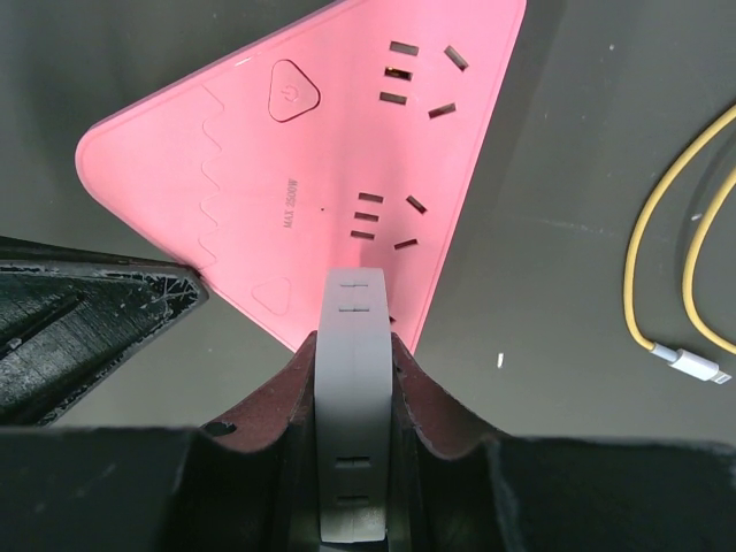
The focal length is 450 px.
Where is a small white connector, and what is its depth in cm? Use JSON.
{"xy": [681, 359], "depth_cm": 17.5}
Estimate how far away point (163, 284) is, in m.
0.140
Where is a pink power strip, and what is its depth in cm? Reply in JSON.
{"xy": [315, 152], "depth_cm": 13.0}
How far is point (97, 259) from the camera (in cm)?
13.3
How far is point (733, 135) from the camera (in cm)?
14.4
